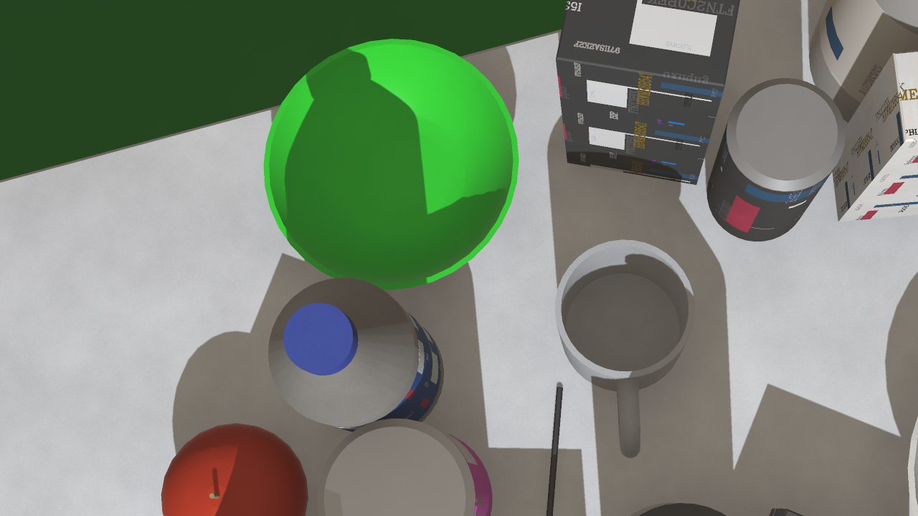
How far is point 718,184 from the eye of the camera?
710 millimetres

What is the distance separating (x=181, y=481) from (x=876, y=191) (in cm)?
37.2

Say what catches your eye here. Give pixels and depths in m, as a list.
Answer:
- bottle [353,356]: 0.614 m
- can [774,158]: 0.639 m

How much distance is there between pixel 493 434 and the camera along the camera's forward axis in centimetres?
76.4

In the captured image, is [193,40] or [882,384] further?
[193,40]

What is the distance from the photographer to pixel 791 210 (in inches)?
27.04

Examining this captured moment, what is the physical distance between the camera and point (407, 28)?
1.665m

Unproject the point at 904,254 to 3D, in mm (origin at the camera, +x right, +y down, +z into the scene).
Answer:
(237, -2, 759)

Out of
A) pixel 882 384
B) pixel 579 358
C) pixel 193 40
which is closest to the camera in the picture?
pixel 579 358

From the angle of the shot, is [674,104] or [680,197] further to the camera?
[680,197]

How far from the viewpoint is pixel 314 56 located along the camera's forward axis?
5.480 ft

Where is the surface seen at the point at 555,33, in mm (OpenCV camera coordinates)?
(54, -126, 799)

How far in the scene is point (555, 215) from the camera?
0.781 metres

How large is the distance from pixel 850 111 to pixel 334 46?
0.994 m

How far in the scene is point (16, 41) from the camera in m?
1.712

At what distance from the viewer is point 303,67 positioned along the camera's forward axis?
166.9 centimetres

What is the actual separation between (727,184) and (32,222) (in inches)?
15.49

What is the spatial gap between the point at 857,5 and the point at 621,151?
14.3 cm
